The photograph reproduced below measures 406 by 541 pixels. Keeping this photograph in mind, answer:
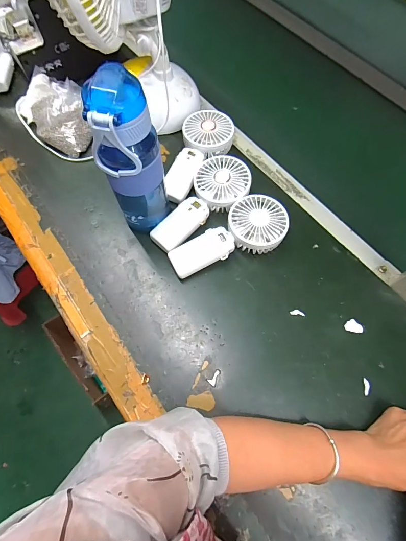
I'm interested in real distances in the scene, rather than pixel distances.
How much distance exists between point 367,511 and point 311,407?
11.8 centimetres

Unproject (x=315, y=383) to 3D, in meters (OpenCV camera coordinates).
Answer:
(0.146, 0.146, 0.385)

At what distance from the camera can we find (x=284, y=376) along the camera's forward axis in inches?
15.35

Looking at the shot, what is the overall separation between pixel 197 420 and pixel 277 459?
93 mm

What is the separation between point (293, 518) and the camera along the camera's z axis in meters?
0.329

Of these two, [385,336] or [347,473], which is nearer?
[347,473]

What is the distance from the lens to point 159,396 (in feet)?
1.239

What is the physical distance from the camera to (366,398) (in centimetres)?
37.8

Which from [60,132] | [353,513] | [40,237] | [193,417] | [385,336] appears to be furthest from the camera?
[60,132]

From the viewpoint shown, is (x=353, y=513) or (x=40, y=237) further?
(x=40, y=237)

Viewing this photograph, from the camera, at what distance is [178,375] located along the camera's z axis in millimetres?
388

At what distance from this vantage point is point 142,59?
1.699 ft

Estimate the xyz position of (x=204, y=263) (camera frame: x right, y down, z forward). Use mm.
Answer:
(2, -10, 430)

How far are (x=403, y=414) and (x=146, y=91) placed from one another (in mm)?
602

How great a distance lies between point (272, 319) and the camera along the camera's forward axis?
0.420 m

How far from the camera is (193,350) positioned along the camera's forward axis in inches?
15.75

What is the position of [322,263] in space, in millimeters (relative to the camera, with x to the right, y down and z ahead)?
(183, -10, 454)

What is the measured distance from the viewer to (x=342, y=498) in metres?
0.339

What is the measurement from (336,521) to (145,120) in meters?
0.486

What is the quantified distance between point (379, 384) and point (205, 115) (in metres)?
0.498

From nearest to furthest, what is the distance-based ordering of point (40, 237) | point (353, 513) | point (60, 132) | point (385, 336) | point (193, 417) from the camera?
point (193, 417)
point (353, 513)
point (385, 336)
point (40, 237)
point (60, 132)

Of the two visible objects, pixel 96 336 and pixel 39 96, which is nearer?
pixel 96 336
